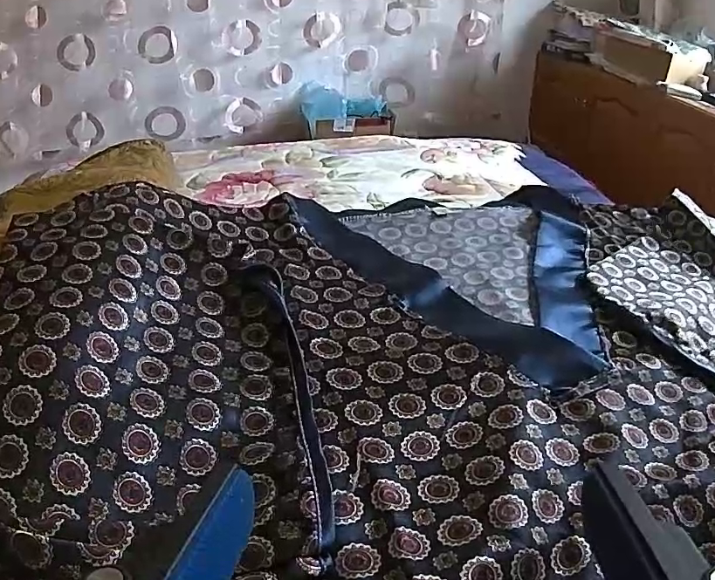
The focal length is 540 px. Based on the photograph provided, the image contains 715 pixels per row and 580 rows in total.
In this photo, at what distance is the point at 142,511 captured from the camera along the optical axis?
0.521ft

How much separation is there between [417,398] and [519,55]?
2.165 meters

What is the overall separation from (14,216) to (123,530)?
19.9 centimetres

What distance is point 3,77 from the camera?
1.567 meters

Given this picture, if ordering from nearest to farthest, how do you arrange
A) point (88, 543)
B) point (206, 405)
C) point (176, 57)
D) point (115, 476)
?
point (88, 543)
point (115, 476)
point (206, 405)
point (176, 57)

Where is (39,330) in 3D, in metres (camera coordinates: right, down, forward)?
(-0.124, 0.013, 0.185)

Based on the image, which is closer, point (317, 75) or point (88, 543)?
point (88, 543)

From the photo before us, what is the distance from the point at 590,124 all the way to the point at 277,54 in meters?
1.175

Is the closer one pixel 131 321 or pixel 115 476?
pixel 115 476

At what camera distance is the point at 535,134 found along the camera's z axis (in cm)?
215.3

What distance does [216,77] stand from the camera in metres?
1.825

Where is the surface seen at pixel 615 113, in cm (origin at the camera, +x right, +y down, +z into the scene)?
(87.9, -63.8, 167.1)

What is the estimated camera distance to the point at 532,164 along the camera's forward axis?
1.374m

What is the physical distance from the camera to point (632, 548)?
0.242ft

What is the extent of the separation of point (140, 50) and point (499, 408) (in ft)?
6.325

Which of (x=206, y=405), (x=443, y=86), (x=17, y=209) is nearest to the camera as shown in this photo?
(x=206, y=405)

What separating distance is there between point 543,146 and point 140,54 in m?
1.616

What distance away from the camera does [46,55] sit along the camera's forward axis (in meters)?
1.585

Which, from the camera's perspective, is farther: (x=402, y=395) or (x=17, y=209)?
(x=17, y=209)

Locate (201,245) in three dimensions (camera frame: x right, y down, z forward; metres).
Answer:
(-0.084, -0.025, 0.282)

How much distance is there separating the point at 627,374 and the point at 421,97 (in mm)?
1972

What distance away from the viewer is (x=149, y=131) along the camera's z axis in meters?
1.849

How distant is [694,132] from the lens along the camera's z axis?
1.353 m
